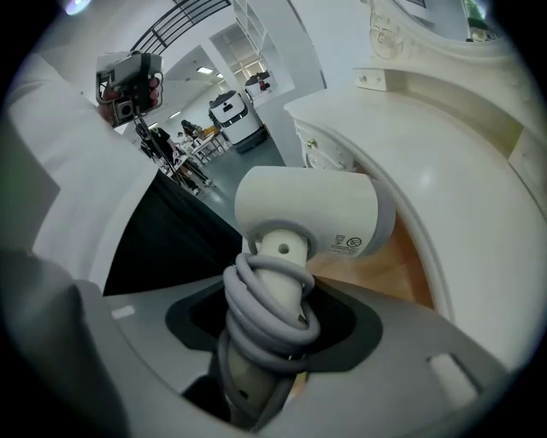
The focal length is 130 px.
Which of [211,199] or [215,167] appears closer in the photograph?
[211,199]

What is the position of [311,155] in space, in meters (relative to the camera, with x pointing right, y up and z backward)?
(0.149, 0.242, -0.476)

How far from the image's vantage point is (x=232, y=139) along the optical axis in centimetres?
209.9

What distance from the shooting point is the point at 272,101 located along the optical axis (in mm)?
813

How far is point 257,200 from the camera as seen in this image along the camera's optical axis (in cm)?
8.7

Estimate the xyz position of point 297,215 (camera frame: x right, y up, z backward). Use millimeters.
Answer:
(15, 1, -82)

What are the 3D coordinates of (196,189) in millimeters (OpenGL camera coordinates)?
(-1524, 518, -2274)

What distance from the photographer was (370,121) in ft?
0.606

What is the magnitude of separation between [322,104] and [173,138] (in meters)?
5.425

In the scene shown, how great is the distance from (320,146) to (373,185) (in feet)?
1.125

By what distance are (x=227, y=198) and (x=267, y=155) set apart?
868 mm

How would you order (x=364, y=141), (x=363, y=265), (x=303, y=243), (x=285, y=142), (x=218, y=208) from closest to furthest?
(x=303, y=243) → (x=364, y=141) → (x=363, y=265) → (x=285, y=142) → (x=218, y=208)

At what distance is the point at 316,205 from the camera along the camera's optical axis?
8.1 centimetres

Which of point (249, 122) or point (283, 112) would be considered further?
point (249, 122)

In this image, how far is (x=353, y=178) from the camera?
81mm

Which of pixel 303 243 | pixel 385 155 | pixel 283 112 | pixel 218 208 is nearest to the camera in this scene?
pixel 303 243

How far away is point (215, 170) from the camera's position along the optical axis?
2503mm

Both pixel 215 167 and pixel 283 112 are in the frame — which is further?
pixel 215 167

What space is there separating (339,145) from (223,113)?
2.284 meters

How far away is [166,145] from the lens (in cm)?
153.8

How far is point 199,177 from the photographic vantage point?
217.3 centimetres

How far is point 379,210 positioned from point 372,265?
0.595 ft

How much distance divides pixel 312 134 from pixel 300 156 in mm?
971
